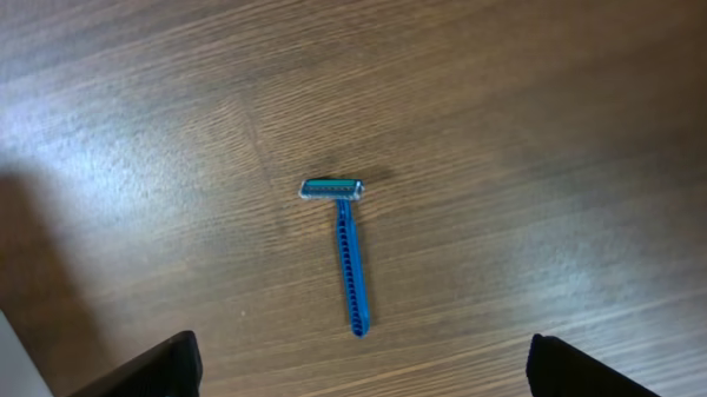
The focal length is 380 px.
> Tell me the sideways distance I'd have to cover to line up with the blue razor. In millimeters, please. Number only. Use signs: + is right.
-18
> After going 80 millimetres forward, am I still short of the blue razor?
Yes
